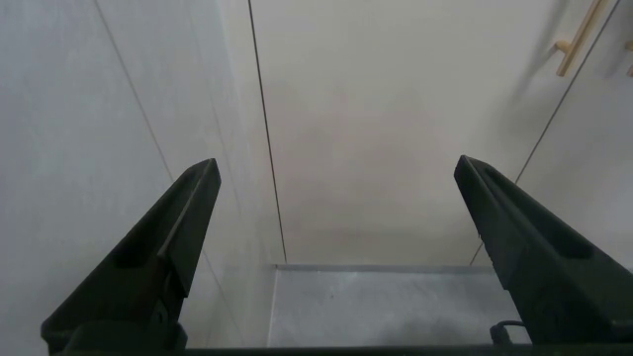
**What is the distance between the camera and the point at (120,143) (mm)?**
It's about 156 mm away.

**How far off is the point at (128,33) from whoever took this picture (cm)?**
The depth is 16.2 cm.

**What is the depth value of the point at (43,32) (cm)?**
Somewhere near 11.3 cm.

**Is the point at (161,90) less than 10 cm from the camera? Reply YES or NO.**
NO.

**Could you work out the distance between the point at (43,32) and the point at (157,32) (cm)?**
That's roughly 8.9 cm.

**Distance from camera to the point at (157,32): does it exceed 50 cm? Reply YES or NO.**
NO.

